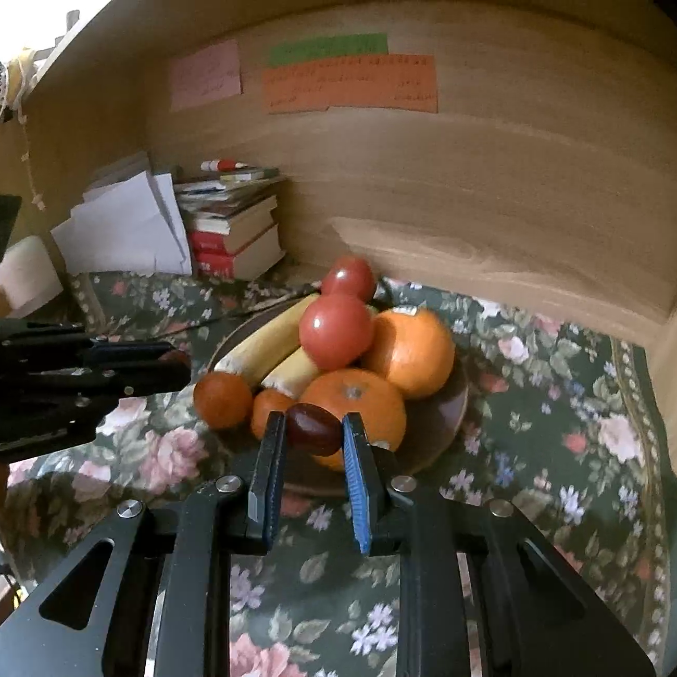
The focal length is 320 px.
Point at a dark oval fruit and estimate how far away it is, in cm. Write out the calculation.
Pixel: (313, 431)
Endpoints: (314, 404), (314, 455)
Span in pixels = 455 − 404 = 51 px
True span ≈ 1.9 cm
Depth = focal length × true span / span in pixels = 320 × 1.9 / 51 = 11.9 cm
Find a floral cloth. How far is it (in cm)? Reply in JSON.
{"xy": [561, 433], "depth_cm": 18.2}
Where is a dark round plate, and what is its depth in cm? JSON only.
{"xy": [434, 419], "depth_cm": 20.1}
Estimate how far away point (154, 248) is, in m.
0.358
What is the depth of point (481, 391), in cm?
22.4
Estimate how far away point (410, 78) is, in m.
0.222
